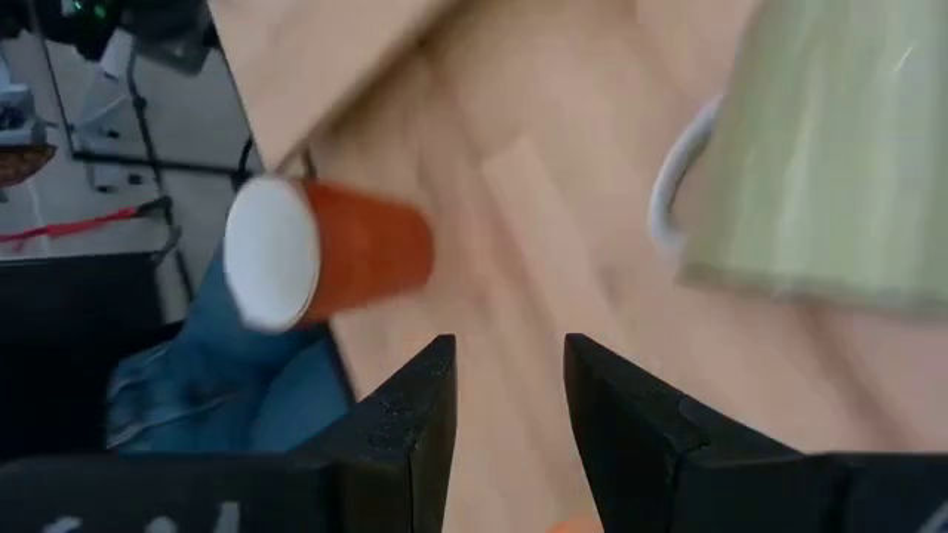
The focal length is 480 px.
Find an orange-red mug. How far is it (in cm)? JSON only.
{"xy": [348, 255], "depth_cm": 27.9}
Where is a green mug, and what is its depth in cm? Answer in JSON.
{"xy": [830, 163], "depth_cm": 16.3}
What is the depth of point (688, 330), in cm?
26.5
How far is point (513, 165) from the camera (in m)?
0.320
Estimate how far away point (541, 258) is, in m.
0.312
